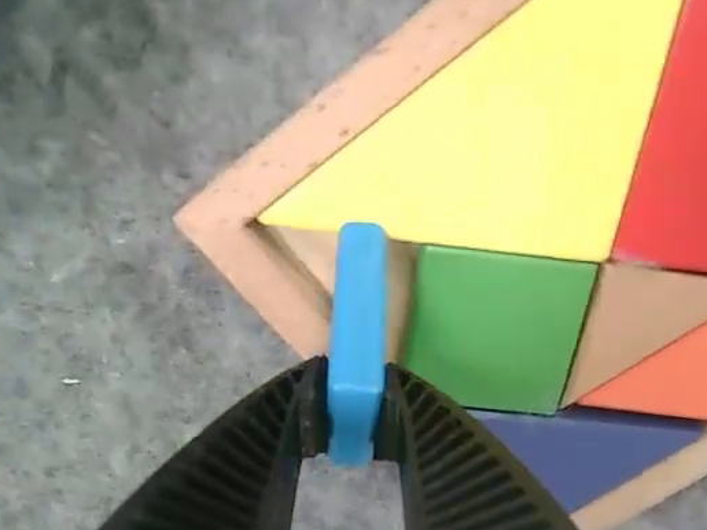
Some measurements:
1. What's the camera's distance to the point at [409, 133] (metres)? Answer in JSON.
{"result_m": 0.114}
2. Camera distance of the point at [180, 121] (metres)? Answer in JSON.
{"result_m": 0.119}
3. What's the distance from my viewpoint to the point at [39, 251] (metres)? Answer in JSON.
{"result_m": 0.127}
